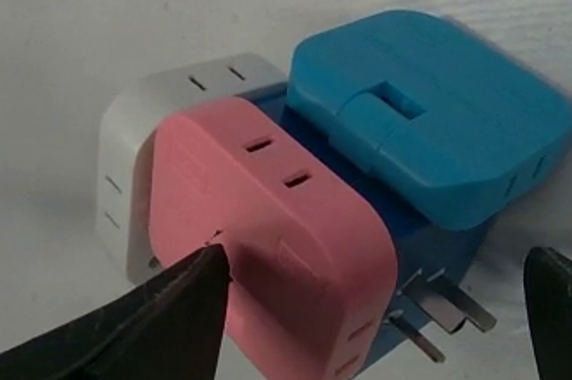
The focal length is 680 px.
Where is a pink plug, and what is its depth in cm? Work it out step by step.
Pixel: (239, 187)
Edge pixels: (163, 121), (369, 347)
Span in pixels = √((369 − 163)² + (347 − 121)²) = 306 px
Real span ≈ 6.7 cm
Distance = focal length × real span ÷ span in pixels = 680 × 6.7 ÷ 306 = 14.9 cm
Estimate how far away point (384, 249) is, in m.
0.13
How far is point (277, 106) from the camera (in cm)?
16.8
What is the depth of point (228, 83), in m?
0.18
